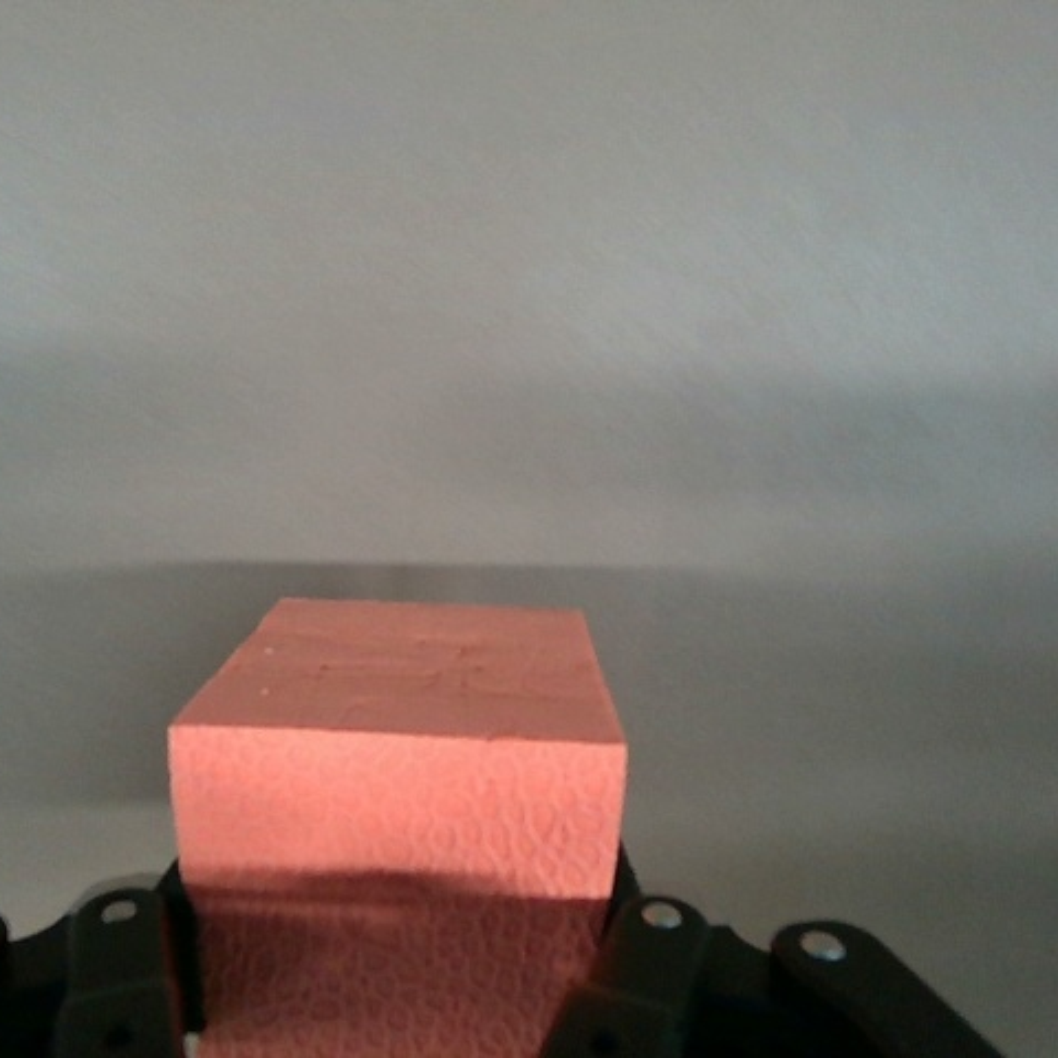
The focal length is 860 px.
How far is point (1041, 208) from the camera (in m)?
0.22
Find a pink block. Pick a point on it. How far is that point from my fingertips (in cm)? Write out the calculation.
Where the fingertips would meet: pixel (413, 861), depth: about 16.4 cm
Pink block: pixel (400, 772), depth: about 10.9 cm
Forward = object depth - fingertip depth = 10.9 - 16.4 = -5.5 cm
Right of the fingertips: about 0.2 cm
Down from the fingertips: about -3.2 cm
Total distance = sqrt(forward^2 + right^2 + down^2) = sqrt((-5.5)^2 + 0.2^2 + (-3.2)^2) = 6.4 cm
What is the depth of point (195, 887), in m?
0.12
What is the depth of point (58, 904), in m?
0.23
